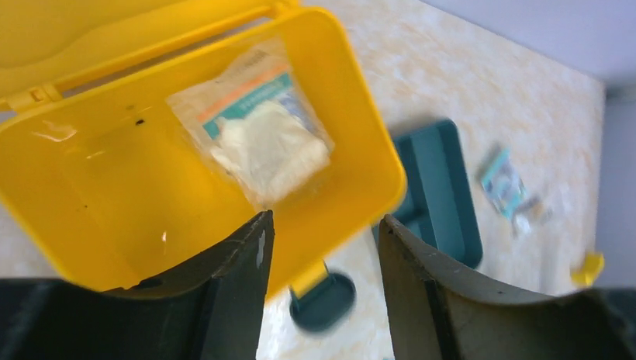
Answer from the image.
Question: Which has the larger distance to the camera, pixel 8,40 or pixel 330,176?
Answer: Pixel 330,176

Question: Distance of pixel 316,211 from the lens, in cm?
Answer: 30.3 cm

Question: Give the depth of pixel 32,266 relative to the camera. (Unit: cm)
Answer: 25.6 cm

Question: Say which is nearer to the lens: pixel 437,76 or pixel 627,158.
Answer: Pixel 437,76

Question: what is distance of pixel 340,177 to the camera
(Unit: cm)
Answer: 32.3 cm

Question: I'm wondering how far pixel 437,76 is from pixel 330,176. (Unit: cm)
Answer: 23.5 cm

